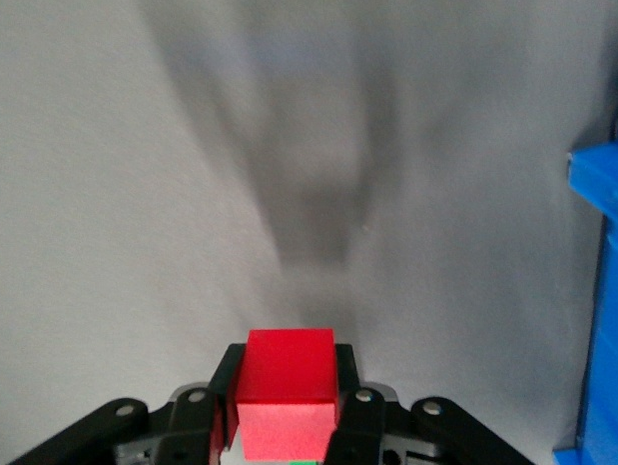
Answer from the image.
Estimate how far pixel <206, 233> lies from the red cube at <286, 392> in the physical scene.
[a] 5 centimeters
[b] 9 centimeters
b
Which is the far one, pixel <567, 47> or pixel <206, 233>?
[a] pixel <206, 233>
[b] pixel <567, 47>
a
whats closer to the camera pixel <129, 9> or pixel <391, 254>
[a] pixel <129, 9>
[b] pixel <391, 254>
a
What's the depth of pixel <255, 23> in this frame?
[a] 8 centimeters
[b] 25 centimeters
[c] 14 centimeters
c
